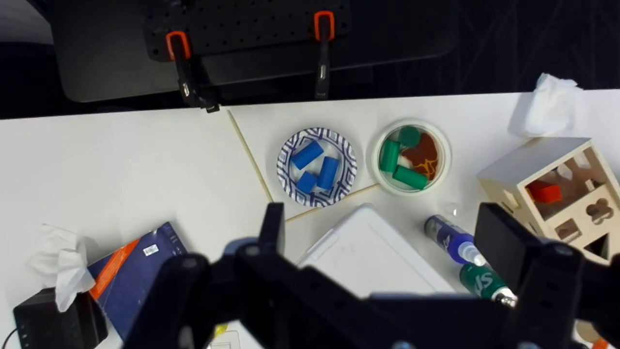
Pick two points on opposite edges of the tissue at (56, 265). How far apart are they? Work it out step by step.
Actual span: about 10.9 cm
Opposite edges: (41, 276), (84, 247)
Span in pixels = sqrt((84 - 41)^2 + (276 - 247)^2) = 52 px
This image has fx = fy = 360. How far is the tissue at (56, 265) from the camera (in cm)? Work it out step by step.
Distance = focal length * actual span / span in pixels = 360 * 10.9 / 52 = 75.5 cm
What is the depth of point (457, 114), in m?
0.716
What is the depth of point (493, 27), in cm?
149.4
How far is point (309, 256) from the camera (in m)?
0.602
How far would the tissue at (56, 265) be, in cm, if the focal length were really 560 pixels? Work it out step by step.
Distance = focal length * actual span / span in pixels = 560 * 10.9 / 52 = 117.4 cm
